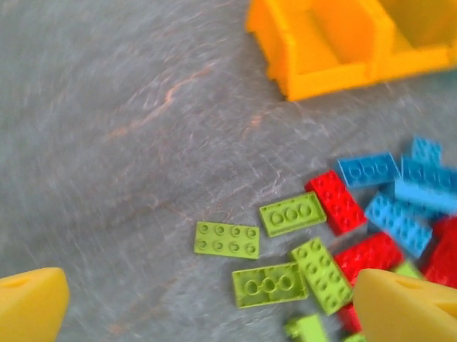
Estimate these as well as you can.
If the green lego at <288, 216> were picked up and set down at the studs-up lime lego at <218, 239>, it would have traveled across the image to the left.
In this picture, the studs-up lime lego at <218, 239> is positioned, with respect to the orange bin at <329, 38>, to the left.
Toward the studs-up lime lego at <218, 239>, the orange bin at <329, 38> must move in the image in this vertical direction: down.
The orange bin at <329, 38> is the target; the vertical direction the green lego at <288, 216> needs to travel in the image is up.
